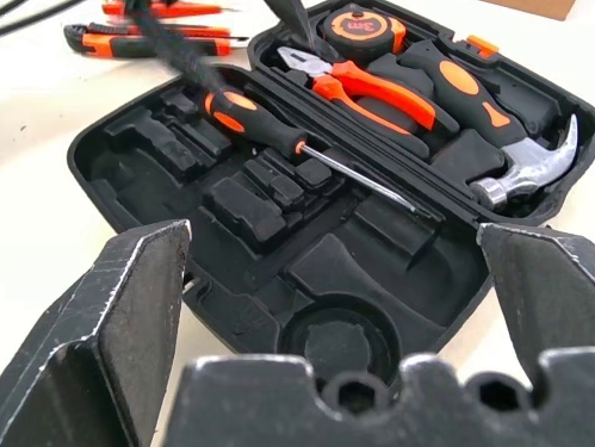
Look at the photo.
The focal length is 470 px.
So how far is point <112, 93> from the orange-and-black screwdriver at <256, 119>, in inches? That's roughly 5.3 in.
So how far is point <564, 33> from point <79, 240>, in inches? That's roughly 17.7 in.
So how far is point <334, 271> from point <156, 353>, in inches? That's roughly 6.9 in.
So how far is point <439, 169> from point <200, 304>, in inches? That's roughly 6.3 in.
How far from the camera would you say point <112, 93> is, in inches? Roughly 14.4 in from the viewpoint.
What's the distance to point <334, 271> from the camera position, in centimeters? Looks like 24.7 cm.
